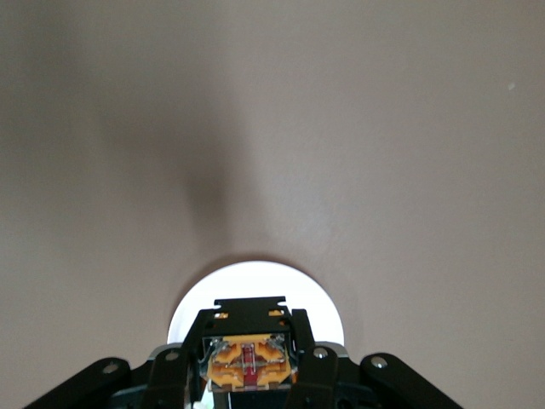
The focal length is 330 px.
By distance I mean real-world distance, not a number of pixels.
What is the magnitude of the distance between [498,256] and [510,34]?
23.9 cm

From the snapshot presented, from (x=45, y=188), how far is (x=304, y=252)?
0.276 metres

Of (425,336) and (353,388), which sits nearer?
(353,388)

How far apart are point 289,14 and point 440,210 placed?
26.1 centimetres

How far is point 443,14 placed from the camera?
1.113ft

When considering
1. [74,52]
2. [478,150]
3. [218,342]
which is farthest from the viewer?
[478,150]

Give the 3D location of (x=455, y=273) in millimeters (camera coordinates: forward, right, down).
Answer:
(365, 201, 75)

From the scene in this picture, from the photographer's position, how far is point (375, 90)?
1.125ft

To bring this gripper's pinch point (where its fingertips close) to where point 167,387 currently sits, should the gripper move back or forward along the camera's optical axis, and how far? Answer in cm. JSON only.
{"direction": "back", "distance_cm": 7.0}

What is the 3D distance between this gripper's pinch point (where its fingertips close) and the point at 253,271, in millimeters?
182

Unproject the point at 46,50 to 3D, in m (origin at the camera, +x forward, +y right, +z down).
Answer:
(0.323, -0.226, -0.153)

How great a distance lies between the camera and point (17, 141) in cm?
32.9

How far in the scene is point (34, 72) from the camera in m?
0.324

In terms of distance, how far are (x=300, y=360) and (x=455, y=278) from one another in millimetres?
314

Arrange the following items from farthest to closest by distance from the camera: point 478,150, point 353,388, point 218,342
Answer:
point 478,150 > point 218,342 > point 353,388

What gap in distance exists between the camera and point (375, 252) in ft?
1.175

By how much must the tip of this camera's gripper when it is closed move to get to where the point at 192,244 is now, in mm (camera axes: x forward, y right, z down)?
(184, -76, -19)

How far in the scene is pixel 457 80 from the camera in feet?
1.135

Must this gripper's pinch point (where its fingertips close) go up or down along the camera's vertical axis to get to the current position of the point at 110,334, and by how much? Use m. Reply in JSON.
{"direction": "down", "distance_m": 0.078}

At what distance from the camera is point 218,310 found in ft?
0.487

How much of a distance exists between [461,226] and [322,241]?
15.5 centimetres

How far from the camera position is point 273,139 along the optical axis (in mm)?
342

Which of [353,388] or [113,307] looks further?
[113,307]

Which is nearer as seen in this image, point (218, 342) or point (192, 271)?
point (218, 342)

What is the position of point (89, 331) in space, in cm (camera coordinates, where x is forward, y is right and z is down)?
(35.0, -19.8, 13.5)

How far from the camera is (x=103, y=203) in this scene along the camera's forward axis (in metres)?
0.339

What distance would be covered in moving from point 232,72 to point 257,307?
0.262m
